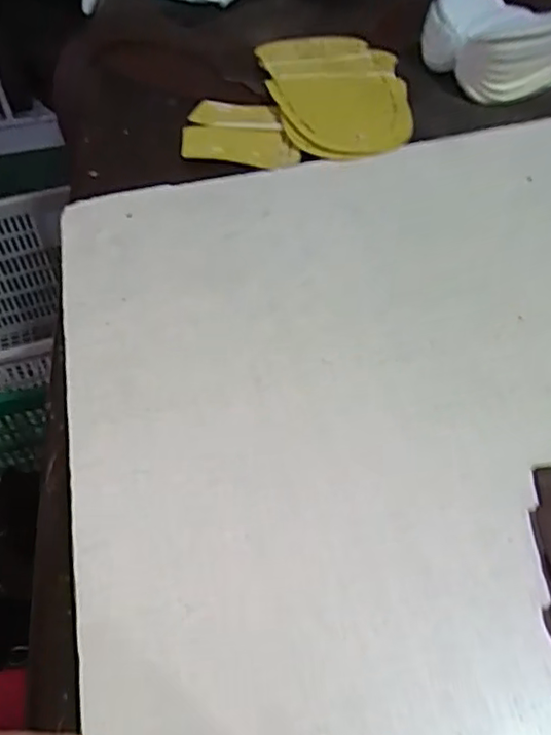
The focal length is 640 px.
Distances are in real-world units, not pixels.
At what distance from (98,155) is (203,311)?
0.709 feet

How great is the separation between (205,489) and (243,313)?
0.380 ft

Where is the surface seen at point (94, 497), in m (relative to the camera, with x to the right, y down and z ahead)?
(-0.079, 0.057, 0.277)

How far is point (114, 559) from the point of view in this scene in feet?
0.841

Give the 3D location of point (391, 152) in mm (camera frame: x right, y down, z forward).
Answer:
(80, -149, 458)

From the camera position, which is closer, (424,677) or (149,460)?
(424,677)

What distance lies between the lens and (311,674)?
0.222 meters

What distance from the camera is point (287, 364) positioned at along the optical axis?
329 millimetres

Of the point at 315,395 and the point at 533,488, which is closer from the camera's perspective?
the point at 533,488

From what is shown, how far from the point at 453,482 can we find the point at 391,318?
10.1 cm

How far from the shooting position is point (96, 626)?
0.236 metres

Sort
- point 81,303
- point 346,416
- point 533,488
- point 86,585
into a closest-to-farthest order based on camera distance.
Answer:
1. point 86,585
2. point 533,488
3. point 346,416
4. point 81,303

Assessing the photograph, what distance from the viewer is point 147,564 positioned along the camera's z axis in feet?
0.837

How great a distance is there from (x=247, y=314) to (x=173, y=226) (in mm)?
94

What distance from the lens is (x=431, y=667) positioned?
0.225m

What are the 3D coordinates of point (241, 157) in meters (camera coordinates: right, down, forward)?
(-0.024, -0.146, 0.459)

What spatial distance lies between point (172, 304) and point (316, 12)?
41.9 cm

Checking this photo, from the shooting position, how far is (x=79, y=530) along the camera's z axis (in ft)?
0.871

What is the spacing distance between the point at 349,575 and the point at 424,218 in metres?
0.240

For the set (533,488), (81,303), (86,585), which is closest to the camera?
(86,585)

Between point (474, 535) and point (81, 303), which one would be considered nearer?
point (474, 535)

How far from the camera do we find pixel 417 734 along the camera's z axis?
21.0 centimetres

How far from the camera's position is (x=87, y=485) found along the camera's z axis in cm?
28.0
